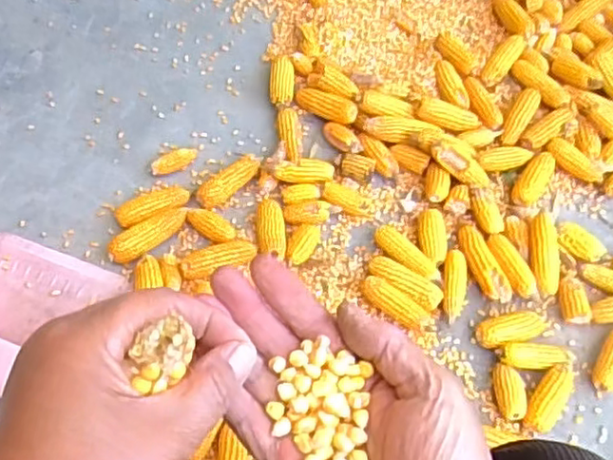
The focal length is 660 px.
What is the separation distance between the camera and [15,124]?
1.22 metres

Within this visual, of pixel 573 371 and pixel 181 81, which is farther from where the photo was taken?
pixel 181 81

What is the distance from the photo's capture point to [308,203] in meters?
1.15

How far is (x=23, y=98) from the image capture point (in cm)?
125.5

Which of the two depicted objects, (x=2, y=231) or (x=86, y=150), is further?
(x=86, y=150)

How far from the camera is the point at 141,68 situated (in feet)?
4.32

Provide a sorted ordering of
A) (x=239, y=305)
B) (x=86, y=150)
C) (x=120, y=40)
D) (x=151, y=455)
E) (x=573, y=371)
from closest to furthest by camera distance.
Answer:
(x=151, y=455) < (x=239, y=305) < (x=573, y=371) < (x=86, y=150) < (x=120, y=40)

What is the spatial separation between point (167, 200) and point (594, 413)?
30.09 inches

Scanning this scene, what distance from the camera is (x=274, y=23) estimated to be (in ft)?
4.59

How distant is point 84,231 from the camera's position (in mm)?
1119

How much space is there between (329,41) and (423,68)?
196 mm

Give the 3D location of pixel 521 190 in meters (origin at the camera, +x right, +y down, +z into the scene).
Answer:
(0.384, -0.071, 1.202)

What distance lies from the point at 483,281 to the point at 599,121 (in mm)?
422

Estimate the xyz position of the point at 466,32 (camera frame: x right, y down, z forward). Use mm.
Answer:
(335, -415, 1406)

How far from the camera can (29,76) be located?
1.28 metres

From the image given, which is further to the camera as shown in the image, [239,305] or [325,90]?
[325,90]

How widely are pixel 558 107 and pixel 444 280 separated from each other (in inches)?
17.91

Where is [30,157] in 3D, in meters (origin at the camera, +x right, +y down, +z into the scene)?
(-0.508, -0.134, 1.188)

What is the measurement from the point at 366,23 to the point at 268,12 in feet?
0.69

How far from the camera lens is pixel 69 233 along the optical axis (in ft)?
3.65

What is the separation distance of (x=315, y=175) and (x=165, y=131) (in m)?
0.30

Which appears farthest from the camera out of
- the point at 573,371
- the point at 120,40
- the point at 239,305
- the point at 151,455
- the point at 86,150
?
the point at 120,40

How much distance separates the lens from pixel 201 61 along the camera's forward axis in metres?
1.33
